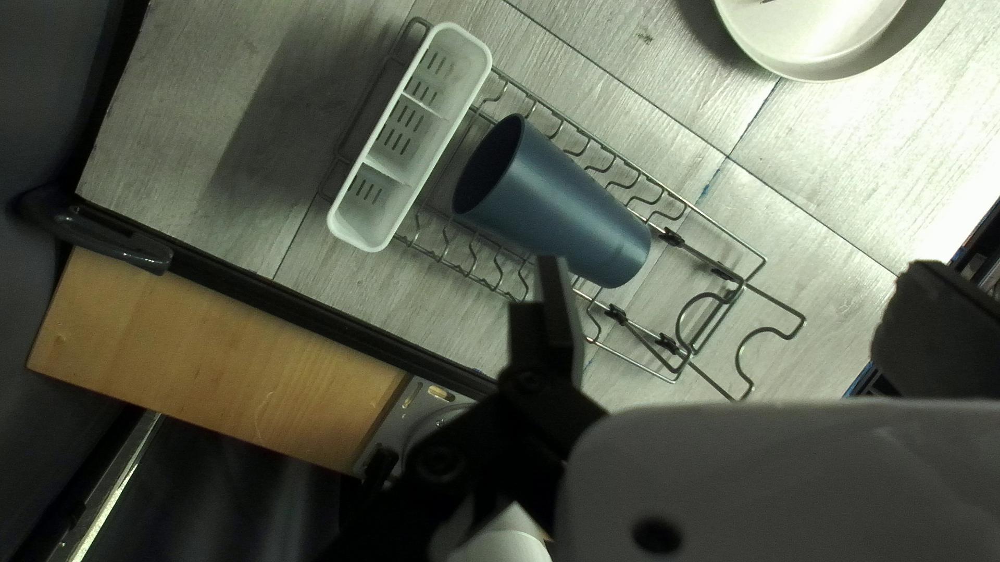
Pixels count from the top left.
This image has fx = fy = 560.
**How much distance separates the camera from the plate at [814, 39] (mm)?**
495 millimeters

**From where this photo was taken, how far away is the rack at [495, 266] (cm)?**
51.1 centimeters

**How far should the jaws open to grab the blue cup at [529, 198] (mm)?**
70 millimeters

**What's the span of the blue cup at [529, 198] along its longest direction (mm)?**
151 millimeters

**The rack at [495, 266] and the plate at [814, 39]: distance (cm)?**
34.6 centimeters

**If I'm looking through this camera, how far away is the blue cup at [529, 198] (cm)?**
37.2 centimeters

